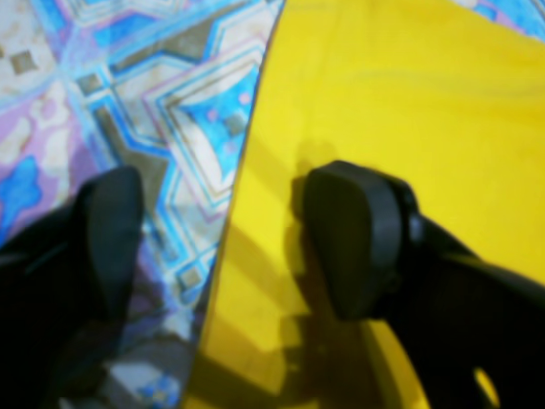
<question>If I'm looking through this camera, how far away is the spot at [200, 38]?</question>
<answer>~13.4 centimeters</answer>
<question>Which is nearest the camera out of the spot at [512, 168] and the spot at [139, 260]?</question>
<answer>the spot at [139, 260]</answer>
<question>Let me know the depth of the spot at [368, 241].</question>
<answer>~8.0 centimeters</answer>
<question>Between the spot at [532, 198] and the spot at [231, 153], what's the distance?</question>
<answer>~11.4 centimeters</answer>
